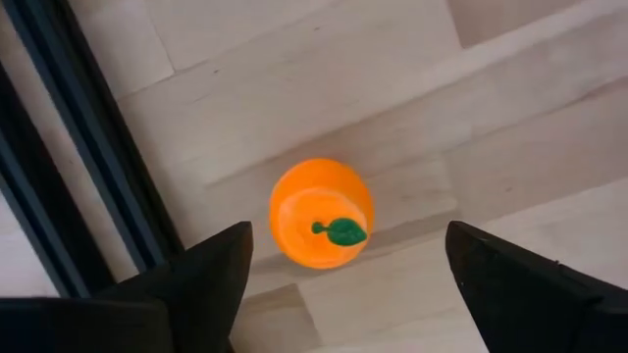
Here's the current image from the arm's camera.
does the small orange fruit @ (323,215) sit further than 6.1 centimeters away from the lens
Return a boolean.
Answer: True
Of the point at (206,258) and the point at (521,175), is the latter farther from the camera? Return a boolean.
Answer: True
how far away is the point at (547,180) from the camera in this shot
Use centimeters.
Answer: 16.2
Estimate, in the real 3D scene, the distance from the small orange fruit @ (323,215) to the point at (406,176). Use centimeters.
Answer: 5.7
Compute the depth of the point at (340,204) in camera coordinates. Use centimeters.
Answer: 12.8
